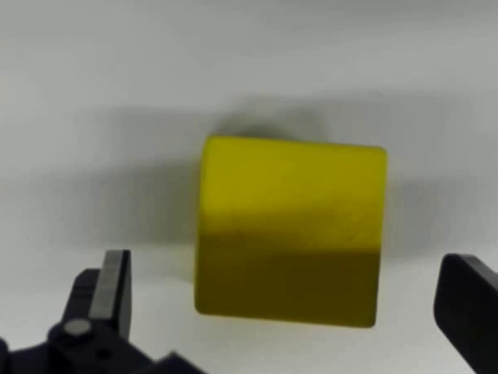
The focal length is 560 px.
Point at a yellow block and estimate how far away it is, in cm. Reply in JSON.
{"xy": [291, 194], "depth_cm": 15.4}
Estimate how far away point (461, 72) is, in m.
0.201
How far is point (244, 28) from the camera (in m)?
0.202
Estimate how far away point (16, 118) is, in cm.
20.5
